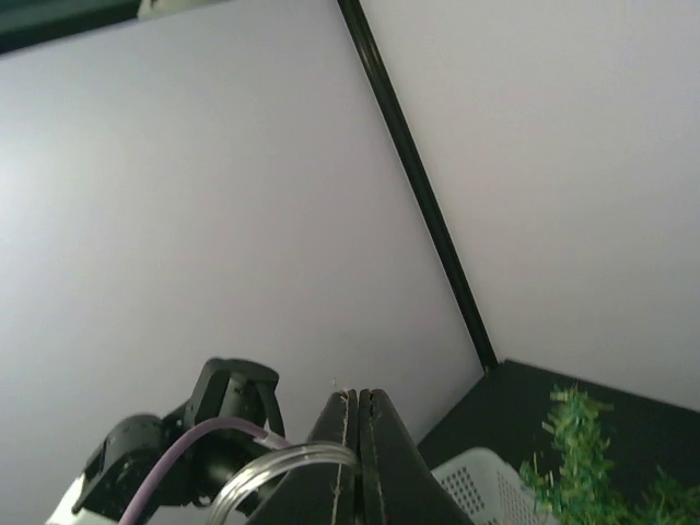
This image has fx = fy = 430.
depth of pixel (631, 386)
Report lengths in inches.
I'd estimate 31.8 in.
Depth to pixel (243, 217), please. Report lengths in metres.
Maybe 0.750 m.
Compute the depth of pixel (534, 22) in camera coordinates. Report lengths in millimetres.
600 mm or so.
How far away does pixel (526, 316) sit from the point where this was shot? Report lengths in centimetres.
Looks like 92.9 cm.
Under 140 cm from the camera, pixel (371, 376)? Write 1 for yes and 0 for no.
1
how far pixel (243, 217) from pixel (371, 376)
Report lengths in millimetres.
The distance is about 430 mm.
